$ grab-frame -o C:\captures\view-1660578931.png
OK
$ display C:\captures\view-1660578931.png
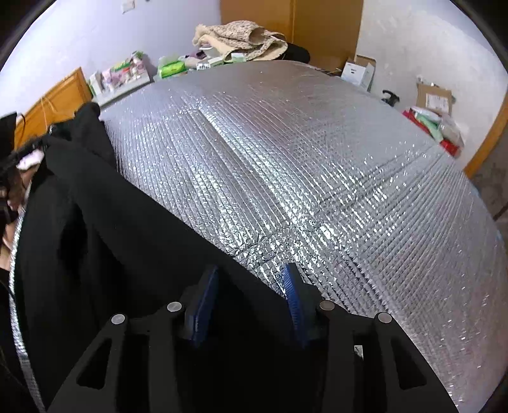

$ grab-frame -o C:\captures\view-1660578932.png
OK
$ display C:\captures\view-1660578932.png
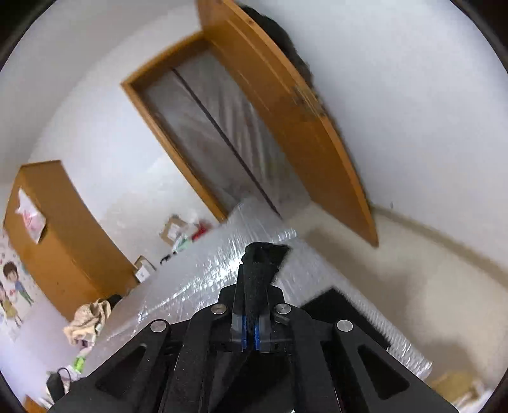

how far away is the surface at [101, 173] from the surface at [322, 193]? about 2118 millimetres
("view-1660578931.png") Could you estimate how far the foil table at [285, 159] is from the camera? about 172 millimetres
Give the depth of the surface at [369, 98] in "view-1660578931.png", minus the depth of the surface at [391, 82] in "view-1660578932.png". -144 millimetres
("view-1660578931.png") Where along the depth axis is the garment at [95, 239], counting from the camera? about 119 millimetres
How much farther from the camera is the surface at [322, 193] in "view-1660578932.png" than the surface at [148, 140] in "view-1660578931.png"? 1027 millimetres
